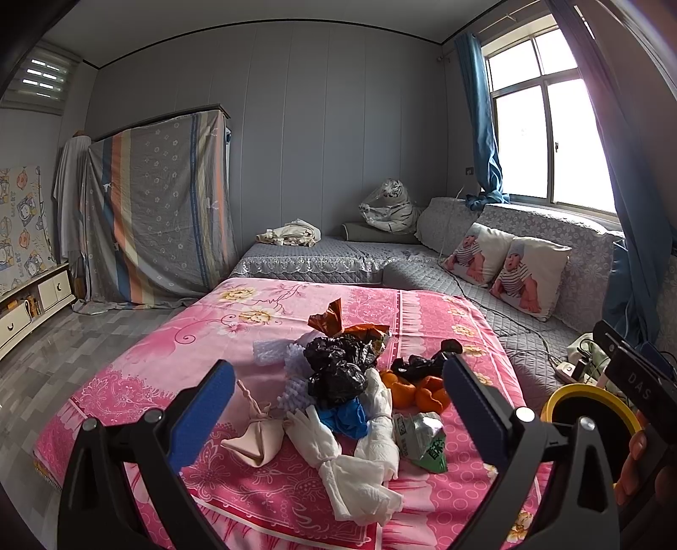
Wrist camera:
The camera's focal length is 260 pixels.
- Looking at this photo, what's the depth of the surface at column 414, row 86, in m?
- 2.126 metres
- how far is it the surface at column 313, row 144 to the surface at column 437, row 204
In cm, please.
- 131.9 centimetres
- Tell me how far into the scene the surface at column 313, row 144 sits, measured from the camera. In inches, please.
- 88.2 inches
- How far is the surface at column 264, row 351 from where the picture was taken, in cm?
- 39.3 centimetres
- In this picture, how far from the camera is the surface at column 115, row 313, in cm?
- 169.6 centimetres
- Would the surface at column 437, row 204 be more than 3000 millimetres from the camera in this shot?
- no
